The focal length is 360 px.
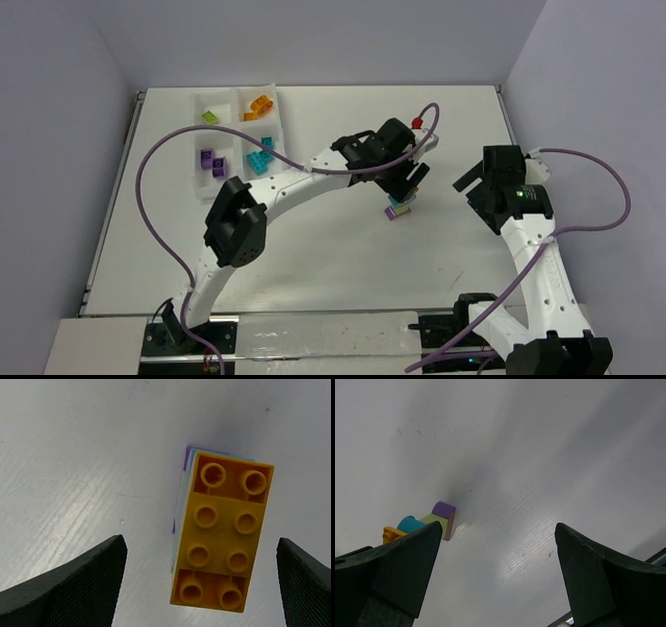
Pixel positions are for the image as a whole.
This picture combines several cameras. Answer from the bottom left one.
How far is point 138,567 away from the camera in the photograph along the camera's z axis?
10.27 inches

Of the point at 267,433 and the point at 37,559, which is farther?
the point at 37,559

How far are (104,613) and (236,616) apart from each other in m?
0.162

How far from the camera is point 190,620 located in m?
0.267

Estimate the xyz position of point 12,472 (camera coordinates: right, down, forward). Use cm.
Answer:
(-10.1, -2.0, 25.3)

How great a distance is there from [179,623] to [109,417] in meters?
0.157

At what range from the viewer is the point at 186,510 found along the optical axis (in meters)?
0.136

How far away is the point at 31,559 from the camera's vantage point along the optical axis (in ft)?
0.862

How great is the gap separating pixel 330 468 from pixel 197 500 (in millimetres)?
153

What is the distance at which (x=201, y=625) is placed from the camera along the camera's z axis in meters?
0.267

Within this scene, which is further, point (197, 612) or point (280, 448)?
point (197, 612)

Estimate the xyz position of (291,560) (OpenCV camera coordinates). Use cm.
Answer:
(4.3, 2.0, 11.8)

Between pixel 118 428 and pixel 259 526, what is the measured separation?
142mm

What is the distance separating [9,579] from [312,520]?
0.220 meters

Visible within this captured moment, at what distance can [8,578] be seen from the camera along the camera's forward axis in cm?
26.6

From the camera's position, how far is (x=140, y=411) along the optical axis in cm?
24.3

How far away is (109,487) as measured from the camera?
252 millimetres

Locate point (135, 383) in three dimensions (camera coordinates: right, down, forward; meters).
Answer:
(-0.019, -0.079, 0.240)

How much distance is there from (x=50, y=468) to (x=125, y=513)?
0.190 ft

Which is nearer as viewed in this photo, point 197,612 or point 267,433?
point 267,433

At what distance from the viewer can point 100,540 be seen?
0.259m
